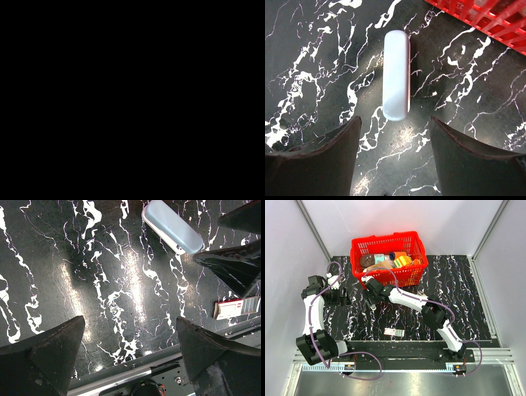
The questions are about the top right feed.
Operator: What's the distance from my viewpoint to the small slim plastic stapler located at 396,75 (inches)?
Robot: Roughly 7.1 inches.
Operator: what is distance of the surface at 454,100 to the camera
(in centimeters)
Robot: Roughly 22.0 centimeters.
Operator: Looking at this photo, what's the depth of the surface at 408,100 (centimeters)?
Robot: Roughly 19.2 centimeters.
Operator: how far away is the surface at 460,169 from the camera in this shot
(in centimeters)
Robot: Roughly 7.6 centimeters.
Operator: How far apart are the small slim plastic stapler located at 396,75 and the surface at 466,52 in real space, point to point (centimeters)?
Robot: Roughly 10.3 centimeters.
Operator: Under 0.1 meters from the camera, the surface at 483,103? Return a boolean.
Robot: False
